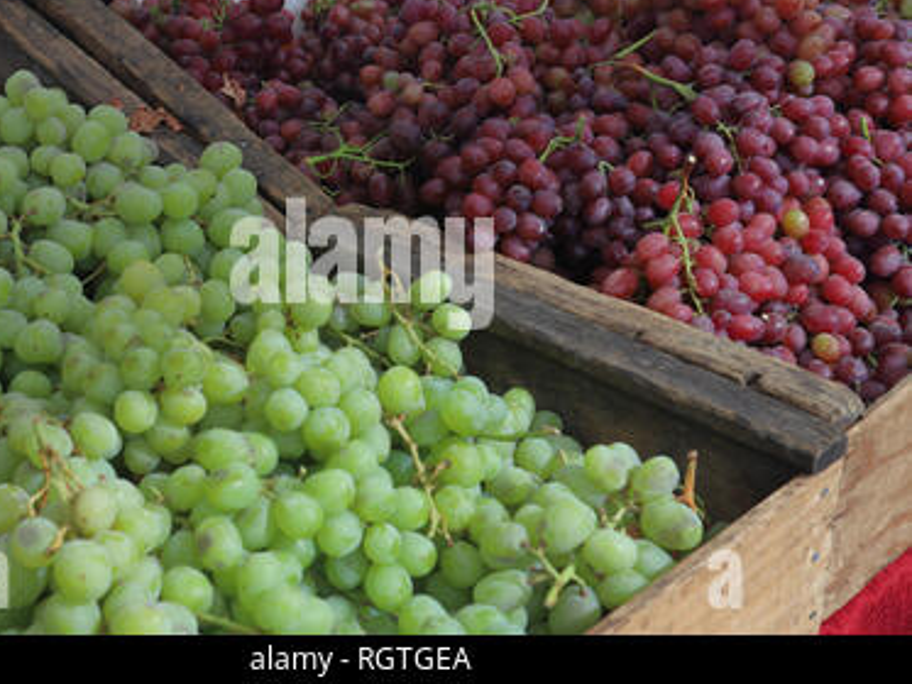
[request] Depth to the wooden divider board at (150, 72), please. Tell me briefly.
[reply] That's 40.0 inches.
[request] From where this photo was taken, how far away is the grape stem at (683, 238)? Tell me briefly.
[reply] Depth: 35.5 inches.
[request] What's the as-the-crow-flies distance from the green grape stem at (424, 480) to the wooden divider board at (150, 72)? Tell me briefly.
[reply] I'd say 14.6 inches.
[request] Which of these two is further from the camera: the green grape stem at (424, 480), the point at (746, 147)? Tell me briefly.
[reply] The point at (746, 147) is the farther one.
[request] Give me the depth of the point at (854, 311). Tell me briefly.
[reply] Roughly 36.5 inches.
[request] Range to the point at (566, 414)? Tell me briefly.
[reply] The depth is 33.4 inches.
